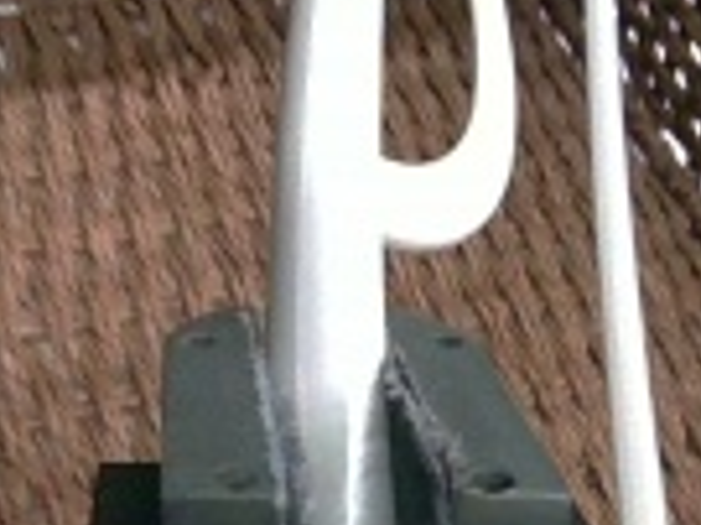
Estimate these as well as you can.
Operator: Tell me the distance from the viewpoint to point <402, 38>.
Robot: 375 millimeters
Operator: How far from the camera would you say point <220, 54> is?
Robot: 352 millimeters
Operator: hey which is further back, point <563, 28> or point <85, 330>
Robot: point <563, 28>
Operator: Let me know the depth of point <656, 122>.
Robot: 375 millimeters
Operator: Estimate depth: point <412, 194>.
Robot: 151 millimeters
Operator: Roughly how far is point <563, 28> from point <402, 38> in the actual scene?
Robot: 60 millimeters
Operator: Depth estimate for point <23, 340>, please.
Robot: 273 millimeters
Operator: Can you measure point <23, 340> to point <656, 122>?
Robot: 214 millimeters
